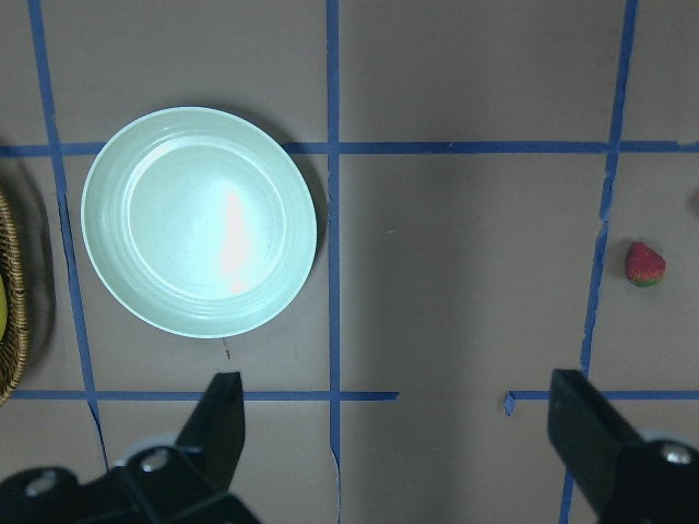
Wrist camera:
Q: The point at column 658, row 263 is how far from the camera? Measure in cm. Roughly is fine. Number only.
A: 43
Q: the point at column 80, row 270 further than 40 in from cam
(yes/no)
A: no
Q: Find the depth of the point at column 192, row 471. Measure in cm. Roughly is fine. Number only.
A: 10
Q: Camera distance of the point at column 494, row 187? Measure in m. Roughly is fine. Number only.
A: 0.44
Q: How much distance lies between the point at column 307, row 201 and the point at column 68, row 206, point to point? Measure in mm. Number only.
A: 213
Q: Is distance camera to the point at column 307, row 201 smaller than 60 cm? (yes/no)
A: yes
